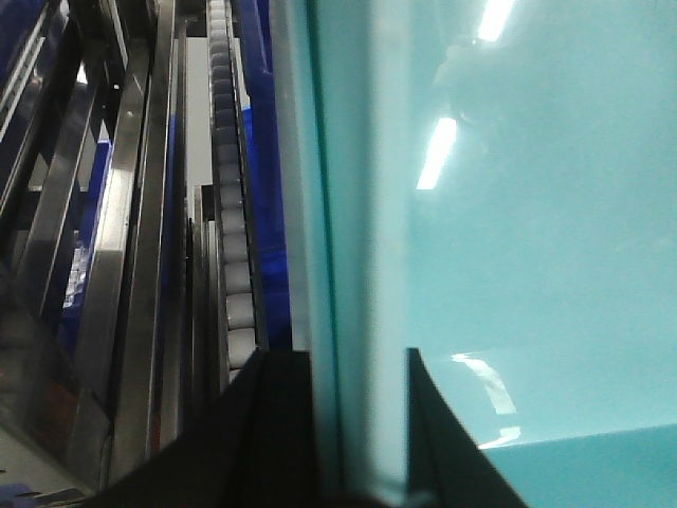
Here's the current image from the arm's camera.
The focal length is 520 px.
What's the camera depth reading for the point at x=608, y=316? Approx. 21.0 cm.
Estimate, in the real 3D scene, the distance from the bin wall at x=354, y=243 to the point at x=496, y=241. Approx. 13.5 cm.
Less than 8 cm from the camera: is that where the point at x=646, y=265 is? No.
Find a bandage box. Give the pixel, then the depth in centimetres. No bandage box in view, so I can't say.
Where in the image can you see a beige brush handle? I can't answer that: there isn't a beige brush handle in the photo.
